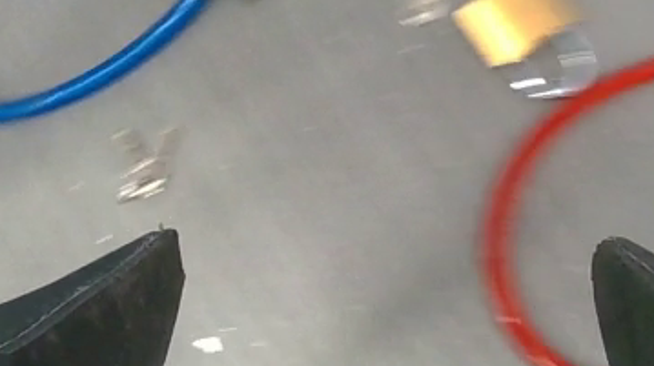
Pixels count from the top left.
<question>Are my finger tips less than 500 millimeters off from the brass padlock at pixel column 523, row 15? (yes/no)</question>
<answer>yes</answer>
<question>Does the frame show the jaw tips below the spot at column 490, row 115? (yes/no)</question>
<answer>yes</answer>
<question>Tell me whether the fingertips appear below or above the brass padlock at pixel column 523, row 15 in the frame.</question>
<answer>below</answer>
